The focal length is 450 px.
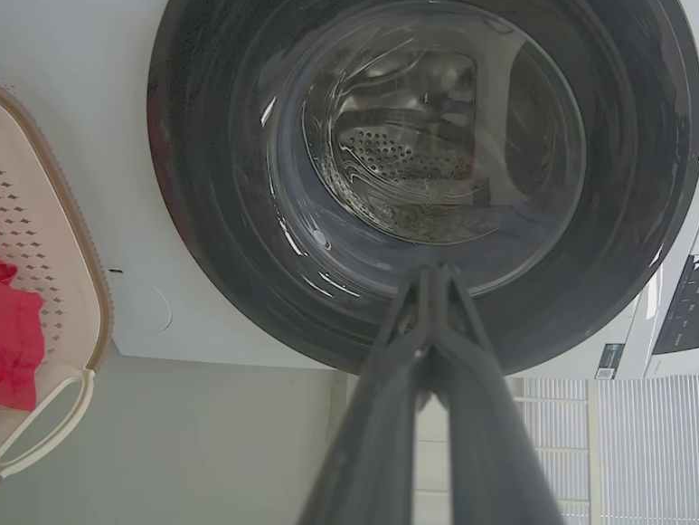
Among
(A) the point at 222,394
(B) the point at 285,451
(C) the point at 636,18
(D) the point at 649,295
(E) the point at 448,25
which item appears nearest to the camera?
(C) the point at 636,18

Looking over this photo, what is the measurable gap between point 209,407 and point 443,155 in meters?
0.793

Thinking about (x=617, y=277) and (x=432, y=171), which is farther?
(x=432, y=171)

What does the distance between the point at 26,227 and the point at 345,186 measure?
31.5 cm

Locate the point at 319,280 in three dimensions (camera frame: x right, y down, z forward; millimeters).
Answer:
(-32, 19, 507)

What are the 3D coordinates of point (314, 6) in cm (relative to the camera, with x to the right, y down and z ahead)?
(-2.9, -20.9, 36.8)

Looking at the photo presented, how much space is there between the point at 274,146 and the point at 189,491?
0.789 m

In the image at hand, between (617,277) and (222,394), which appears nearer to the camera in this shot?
(617,277)

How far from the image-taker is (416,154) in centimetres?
49.6

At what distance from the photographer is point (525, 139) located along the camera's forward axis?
0.431 m

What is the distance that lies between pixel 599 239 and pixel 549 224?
5.3cm

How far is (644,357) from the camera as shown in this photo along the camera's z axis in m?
0.524

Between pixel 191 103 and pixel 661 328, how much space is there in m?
0.577

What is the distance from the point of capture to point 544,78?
1.244 ft

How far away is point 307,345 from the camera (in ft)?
1.742

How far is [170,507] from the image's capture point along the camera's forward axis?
2.943 feet

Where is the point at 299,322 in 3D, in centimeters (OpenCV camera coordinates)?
(-5.4, 6.7, 52.0)

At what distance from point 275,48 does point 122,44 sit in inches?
6.09

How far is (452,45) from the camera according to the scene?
40.3cm

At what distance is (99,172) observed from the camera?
0.534 metres

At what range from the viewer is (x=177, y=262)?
587mm

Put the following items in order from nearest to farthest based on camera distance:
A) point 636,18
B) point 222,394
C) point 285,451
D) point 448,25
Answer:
point 636,18
point 448,25
point 222,394
point 285,451
